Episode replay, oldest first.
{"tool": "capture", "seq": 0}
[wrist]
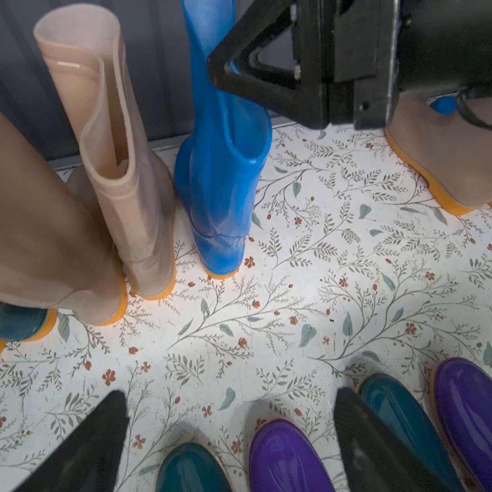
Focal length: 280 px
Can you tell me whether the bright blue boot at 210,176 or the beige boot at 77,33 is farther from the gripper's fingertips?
beige boot
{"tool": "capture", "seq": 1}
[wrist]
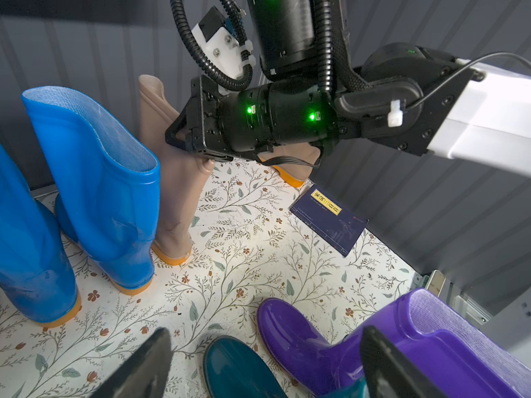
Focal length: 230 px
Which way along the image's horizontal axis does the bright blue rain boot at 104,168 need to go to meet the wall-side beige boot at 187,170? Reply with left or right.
right
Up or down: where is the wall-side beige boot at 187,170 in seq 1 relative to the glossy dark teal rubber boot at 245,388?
up
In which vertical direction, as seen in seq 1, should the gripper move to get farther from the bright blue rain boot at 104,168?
down
